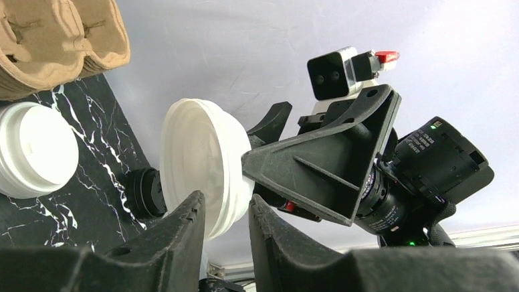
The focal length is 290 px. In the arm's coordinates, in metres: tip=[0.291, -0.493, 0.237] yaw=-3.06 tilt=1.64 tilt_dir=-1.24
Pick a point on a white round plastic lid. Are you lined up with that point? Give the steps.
White round plastic lid: at (49, 145)
Going straight down, the gripper lands at: (225, 197)
Gap right in the picture ~ -0.005 m
Gap up in the picture ~ 0.121 m
Picture right, in the arm's axes = (cos(yaw), sin(yaw)) = (cos(-3.06), sin(-3.06)) = (-0.997, -0.082)
Picture up, in the arm's axes = (-sin(yaw), cos(yaw)) = (0.082, -0.997)
Move = gap right * picture right + gap up * picture up = -0.005 * (-0.997, -0.082) + 0.121 * (0.082, -0.997) = (0.015, -0.120) m
Target = tip + move = (0.291, -0.493) + (0.015, -0.120) = (0.306, -0.613) m
Distance to move = sqrt(0.015**2 + (-0.120)**2) = 0.121 m
Lined up (within 0.02 m)? 0.121 >= 0.02, so no
